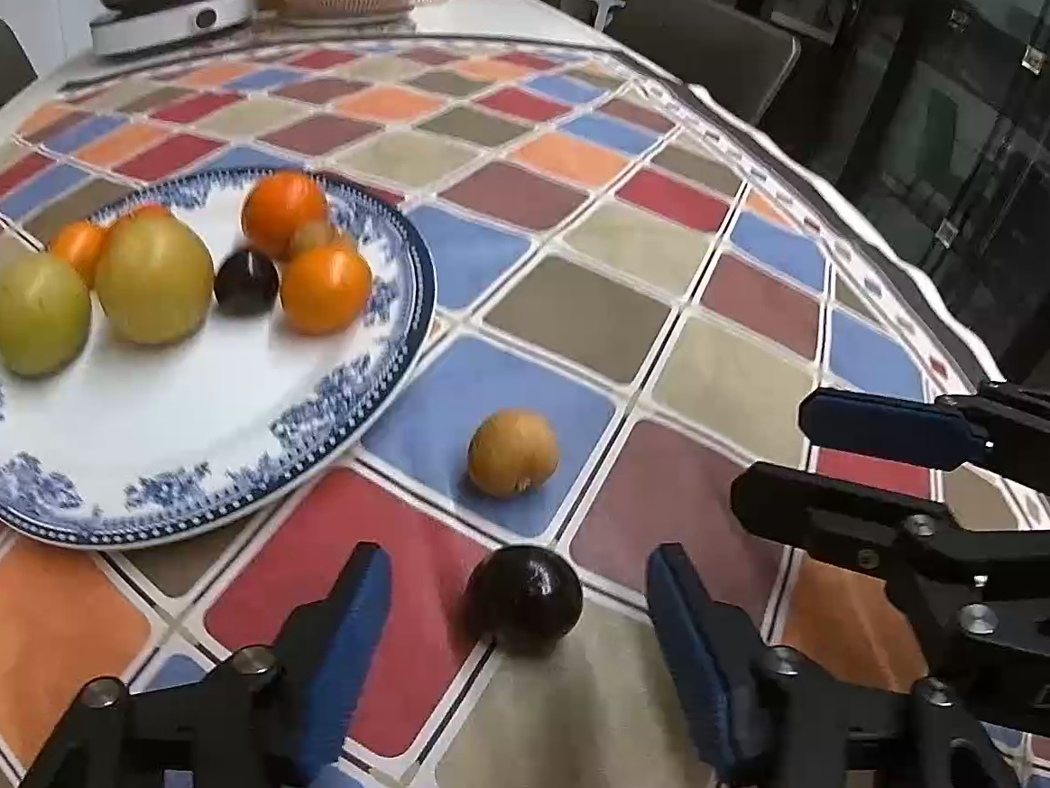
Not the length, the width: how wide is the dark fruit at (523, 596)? 1.1 inches
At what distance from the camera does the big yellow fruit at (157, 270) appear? 6.3 inches
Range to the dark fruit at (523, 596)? 5.0 inches
